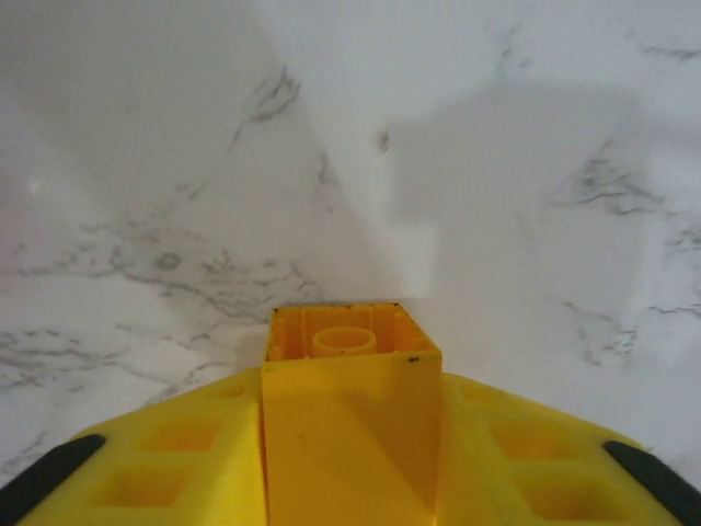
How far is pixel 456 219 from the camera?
10.9cm

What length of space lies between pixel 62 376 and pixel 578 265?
0.13m

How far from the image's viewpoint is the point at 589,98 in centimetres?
11.0

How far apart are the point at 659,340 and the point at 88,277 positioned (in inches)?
6.15

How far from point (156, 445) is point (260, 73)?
7.7cm

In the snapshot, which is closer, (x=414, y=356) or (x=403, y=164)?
(x=414, y=356)

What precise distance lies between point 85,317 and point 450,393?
82 mm

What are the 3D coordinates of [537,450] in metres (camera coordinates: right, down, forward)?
(0.031, 0.032, 0.071)

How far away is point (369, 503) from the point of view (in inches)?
3.27

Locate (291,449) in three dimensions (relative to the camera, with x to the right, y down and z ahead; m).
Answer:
(-0.011, 0.035, 0.079)

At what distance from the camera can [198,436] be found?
71mm

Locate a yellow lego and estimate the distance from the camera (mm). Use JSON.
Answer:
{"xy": [348, 384], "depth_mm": 79}

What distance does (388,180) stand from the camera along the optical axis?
0.10 m

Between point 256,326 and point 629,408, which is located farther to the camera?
point 629,408

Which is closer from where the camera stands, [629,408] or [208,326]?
[208,326]

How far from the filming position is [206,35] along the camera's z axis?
0.301 ft

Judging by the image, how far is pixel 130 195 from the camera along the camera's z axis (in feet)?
0.31

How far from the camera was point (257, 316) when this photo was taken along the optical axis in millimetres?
104
